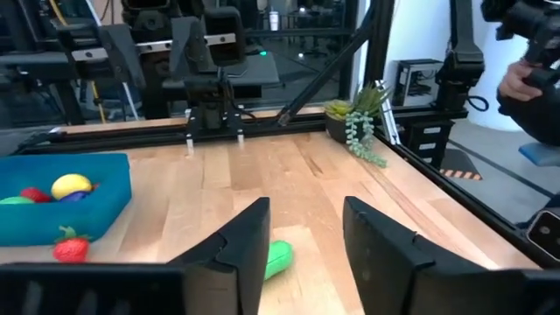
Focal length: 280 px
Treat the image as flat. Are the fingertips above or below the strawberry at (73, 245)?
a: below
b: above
b

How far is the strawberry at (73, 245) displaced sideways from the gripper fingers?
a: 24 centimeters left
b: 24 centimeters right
a

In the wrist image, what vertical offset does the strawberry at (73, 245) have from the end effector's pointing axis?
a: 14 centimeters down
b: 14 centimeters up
a

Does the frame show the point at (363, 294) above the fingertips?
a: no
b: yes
a

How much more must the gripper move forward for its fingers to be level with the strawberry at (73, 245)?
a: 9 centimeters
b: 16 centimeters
b

